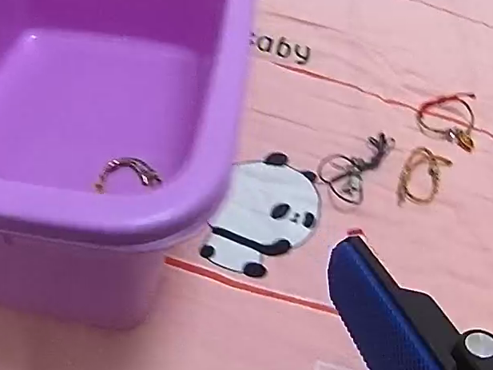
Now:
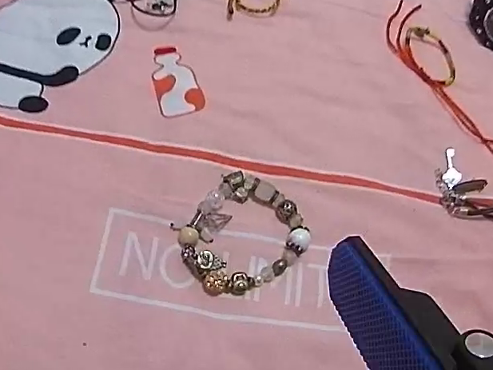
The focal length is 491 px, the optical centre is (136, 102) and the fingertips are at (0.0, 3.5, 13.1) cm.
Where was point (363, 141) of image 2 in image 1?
[487, 314]
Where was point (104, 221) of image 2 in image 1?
out of view
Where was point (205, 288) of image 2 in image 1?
out of view
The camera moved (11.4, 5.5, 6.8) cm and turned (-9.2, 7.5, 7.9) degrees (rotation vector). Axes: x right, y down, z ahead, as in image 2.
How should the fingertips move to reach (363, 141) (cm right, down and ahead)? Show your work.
Same point in image 1: (487, 314)
Lens distortion: too large to triangulate
Estimated depth ~ 27.1 cm
Right of the camera ~ 13.5 cm
Down from the camera ~ 2.3 cm
From the fingertips = (right, down, depth) - fingertips = (13.5, 2.3, 27.1) - (0.0, 3.5, 13.1) = (13.5, -1.2, 14.0) cm
Would the fingertips close on that exact spot? no
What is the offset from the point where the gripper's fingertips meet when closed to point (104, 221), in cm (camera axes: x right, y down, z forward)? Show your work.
Same point in image 1: out of view, so can't triangulate
Estimated depth ~ 24.4 cm
Right of the camera ~ -1.7 cm
Down from the camera ~ 6.1 cm
From the fingertips = (right, down, depth) - fingertips = (-1.7, 6.1, 24.4) - (0.0, 3.5, 13.1) = (-1.7, 2.6, 11.3) cm
Would the fingertips close on that exact spot? no
